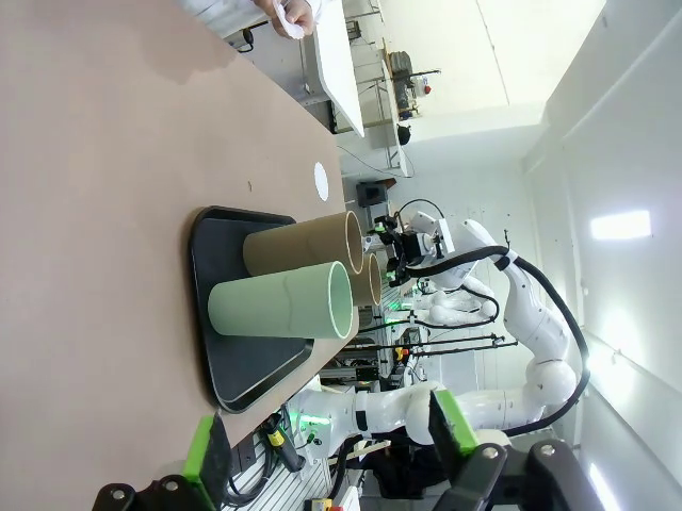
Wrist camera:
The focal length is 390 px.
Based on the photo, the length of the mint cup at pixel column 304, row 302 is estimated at 169mm.
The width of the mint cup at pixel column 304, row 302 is 70mm.
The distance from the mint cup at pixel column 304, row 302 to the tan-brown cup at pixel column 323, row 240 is 120mm.
